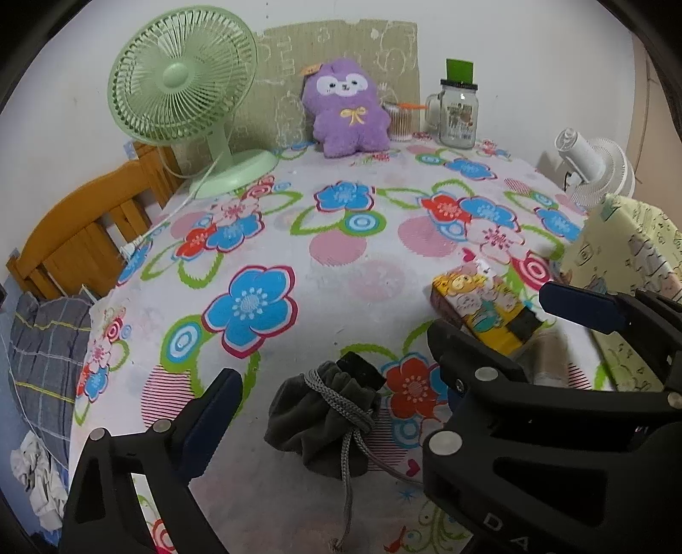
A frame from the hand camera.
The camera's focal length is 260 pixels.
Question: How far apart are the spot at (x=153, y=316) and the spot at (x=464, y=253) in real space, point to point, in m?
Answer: They're about 0.308 meters apart.

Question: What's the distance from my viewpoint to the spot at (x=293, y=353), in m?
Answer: Maybe 0.176 meters.

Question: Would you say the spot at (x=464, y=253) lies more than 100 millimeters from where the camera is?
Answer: yep

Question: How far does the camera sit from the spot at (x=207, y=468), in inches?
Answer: 4.9 inches, roughly.

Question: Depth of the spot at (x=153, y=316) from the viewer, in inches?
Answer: 8.3 inches, roughly.

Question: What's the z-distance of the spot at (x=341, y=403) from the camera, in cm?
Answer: Somewhere near 11.5 centimeters.

